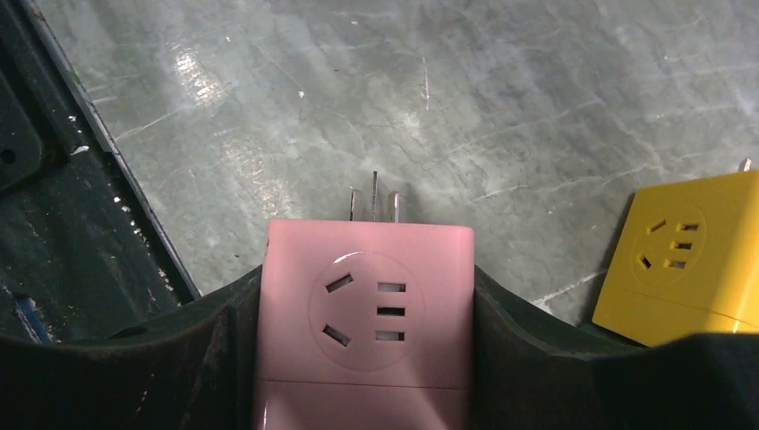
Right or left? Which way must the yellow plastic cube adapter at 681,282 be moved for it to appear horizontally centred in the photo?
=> left
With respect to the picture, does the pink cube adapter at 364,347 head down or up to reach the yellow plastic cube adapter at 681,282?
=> up
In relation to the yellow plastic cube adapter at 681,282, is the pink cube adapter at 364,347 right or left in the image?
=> left
